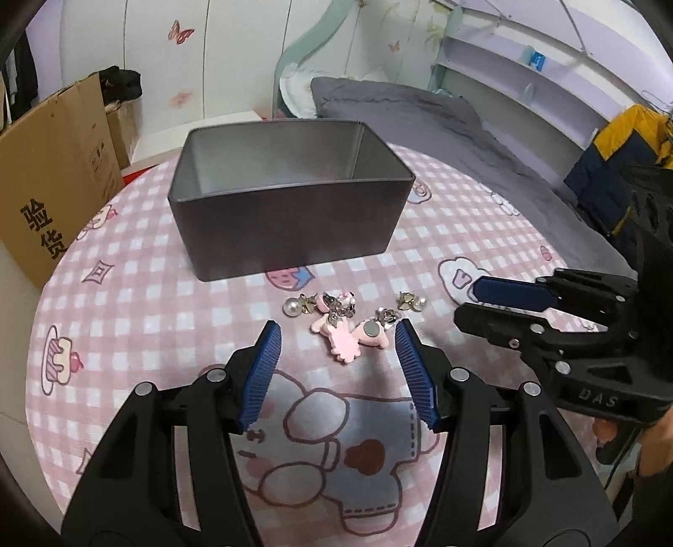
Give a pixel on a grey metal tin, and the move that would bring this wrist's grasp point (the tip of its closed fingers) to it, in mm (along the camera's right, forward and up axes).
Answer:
(290,227), offset (-27, 15, 53)

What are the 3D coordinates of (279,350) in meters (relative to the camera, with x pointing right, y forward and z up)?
(-0.028, 0.117, -0.044)

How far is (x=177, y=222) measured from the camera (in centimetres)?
11.7

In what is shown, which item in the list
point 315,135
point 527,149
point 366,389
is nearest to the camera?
point 366,389

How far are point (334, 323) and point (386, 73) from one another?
1.719m

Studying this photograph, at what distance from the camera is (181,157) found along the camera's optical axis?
12.9 cm

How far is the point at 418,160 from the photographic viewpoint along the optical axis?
322 mm

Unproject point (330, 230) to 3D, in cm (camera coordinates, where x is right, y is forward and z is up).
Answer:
(-0.5, 15.8, 1.8)

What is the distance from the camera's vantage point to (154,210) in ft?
0.612

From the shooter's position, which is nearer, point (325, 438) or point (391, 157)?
point (325, 438)

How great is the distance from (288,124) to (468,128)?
1.333 metres

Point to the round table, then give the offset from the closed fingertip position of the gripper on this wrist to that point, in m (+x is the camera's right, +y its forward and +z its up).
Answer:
(126, 295), offset (-0.145, 0.003, 0.010)

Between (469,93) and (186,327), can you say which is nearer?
(186,327)

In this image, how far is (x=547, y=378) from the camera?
0.073m

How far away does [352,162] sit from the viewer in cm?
22.8

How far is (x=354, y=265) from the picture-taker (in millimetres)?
185

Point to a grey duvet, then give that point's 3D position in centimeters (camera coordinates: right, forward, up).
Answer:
(442, 122), at (51.3, 108.5, 67.5)

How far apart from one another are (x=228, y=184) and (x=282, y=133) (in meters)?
0.065

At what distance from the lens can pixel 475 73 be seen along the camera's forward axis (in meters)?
1.199

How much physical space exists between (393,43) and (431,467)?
71.45 inches

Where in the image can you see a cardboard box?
(55, 168)
